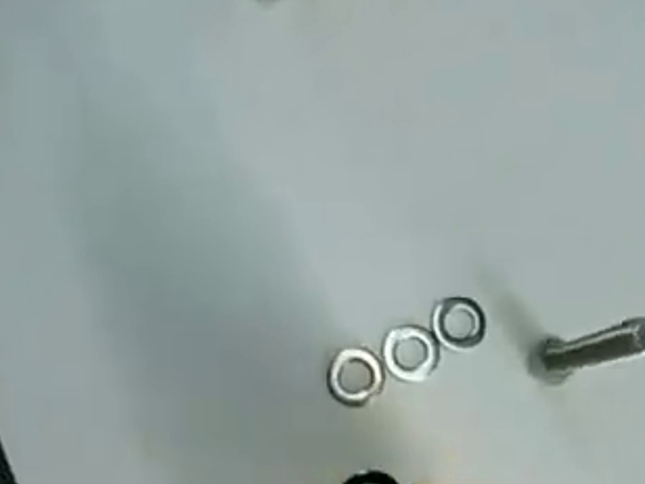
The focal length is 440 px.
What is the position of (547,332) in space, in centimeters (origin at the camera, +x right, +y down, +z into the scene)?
(8.1, 3.1, 14.2)

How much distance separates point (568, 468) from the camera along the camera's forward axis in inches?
4.89

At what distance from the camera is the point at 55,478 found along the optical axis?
13.3cm

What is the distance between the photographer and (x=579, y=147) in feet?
0.555

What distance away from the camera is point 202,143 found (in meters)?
0.179

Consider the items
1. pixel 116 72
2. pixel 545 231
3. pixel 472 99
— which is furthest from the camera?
pixel 116 72

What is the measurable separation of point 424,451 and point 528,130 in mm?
136

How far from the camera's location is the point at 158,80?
0.195 m

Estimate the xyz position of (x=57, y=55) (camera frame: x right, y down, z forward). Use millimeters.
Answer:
(-159, -116, 215)

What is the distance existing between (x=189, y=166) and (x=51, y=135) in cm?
8.9

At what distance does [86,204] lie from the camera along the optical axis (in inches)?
6.84

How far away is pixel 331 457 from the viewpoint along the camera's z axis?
13.3cm

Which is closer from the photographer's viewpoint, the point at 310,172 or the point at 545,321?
the point at 545,321

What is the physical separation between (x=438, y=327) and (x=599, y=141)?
11.8 centimetres

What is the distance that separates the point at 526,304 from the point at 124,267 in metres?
0.152

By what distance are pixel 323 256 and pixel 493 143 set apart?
0.277ft

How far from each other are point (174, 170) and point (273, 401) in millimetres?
100

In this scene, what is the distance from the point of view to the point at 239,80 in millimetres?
190

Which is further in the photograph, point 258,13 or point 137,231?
point 258,13

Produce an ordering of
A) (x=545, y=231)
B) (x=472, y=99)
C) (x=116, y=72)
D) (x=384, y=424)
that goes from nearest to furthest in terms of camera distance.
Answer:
(x=384, y=424) → (x=545, y=231) → (x=472, y=99) → (x=116, y=72)

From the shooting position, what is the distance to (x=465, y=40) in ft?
0.633

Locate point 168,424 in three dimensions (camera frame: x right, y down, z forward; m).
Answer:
(-0.055, 0.062, 0.140)

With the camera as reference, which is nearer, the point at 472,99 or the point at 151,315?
the point at 151,315
